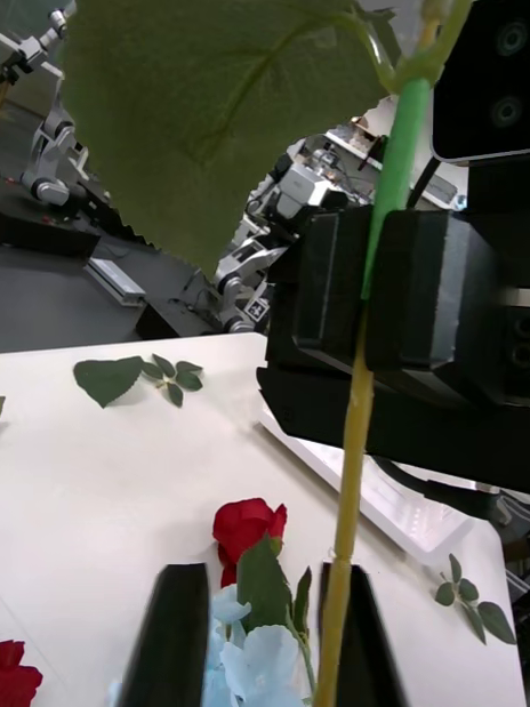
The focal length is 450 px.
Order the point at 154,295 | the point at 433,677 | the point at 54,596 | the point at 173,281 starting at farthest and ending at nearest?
the point at 173,281, the point at 154,295, the point at 433,677, the point at 54,596

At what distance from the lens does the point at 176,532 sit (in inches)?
17.78

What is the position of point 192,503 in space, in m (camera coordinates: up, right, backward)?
(-0.168, -0.081, -0.501)

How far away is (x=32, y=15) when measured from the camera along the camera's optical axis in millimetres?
3458

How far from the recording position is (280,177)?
237.8 centimetres

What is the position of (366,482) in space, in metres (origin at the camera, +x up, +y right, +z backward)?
(-0.223, 0.174, -0.772)

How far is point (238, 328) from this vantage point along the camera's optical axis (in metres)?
2.470

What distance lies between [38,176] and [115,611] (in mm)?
2829

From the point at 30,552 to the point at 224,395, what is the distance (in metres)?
0.433

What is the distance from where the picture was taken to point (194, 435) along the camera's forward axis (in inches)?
24.10

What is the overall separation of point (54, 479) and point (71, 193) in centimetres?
283.1

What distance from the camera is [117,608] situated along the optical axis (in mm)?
352

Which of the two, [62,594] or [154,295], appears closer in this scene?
[62,594]

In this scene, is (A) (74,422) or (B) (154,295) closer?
(A) (74,422)

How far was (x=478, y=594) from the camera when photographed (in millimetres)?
682

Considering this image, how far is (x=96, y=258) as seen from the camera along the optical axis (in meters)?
2.852

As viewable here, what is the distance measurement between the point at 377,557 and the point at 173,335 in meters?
1.887

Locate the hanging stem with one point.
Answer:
(345, 525)
